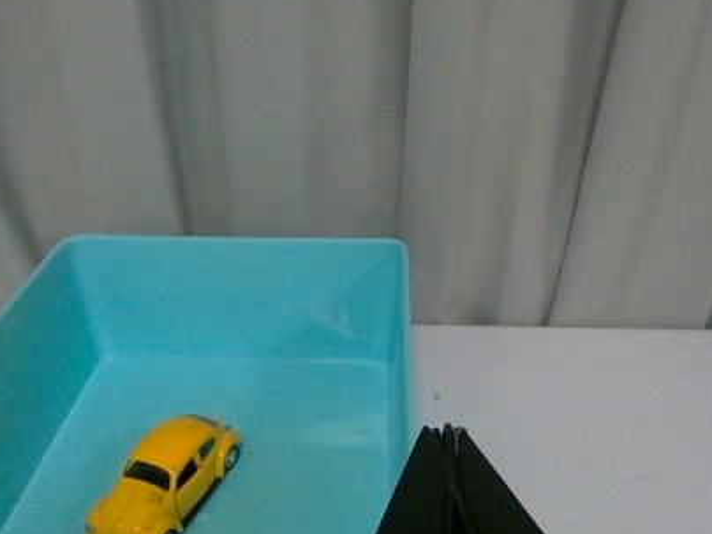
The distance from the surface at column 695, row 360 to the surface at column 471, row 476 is 0.531 m.
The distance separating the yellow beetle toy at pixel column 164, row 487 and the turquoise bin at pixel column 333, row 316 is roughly 0.183 m.
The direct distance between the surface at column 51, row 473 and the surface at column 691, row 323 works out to 0.496 m.
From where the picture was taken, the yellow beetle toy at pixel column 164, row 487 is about 0.379 m away.
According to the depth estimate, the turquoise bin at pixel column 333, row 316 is 0.517 m from the camera.
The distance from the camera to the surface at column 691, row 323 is 0.578 m.
